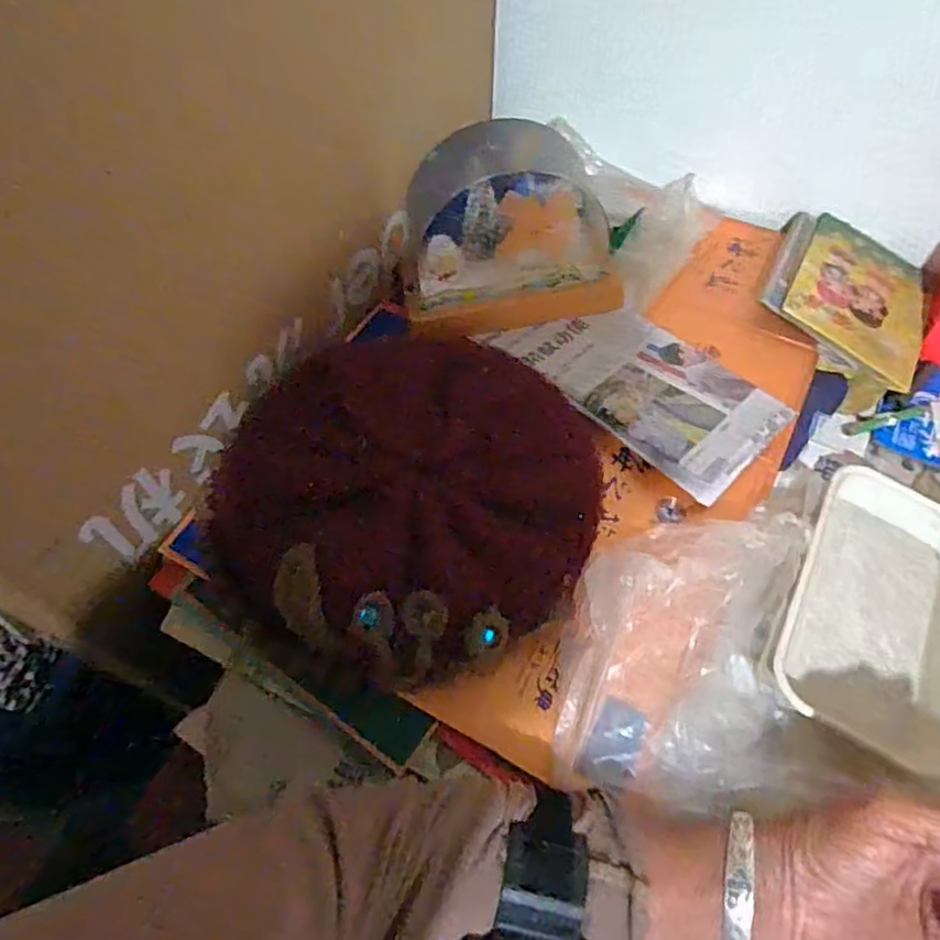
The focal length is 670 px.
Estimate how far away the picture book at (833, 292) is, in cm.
53.5
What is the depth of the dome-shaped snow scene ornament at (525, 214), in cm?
47.7
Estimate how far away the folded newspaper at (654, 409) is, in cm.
47.5
